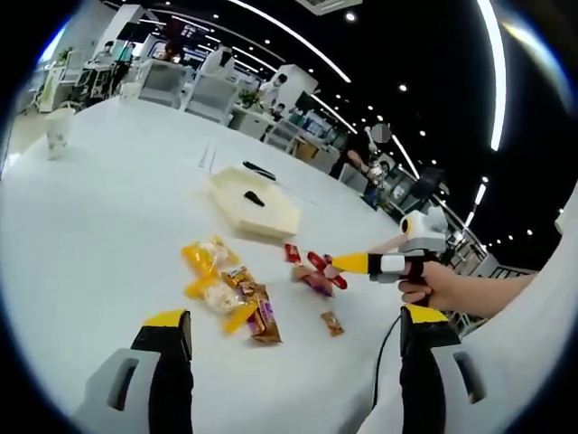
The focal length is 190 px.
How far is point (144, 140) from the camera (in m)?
0.338
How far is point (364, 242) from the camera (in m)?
0.655
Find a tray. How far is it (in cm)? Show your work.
Position in the image: (275, 221)
Opposite edges: (209, 184), (298, 224)
Size in the image = sqrt((298 - 209)^2 + (224 - 184)^2) = 98 px
Physical size ≈ 19.6 cm
Distance from the camera = focal length * physical size / size in the image = 190 * 19.6 / 98 = 38.0 cm
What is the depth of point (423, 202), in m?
1.748
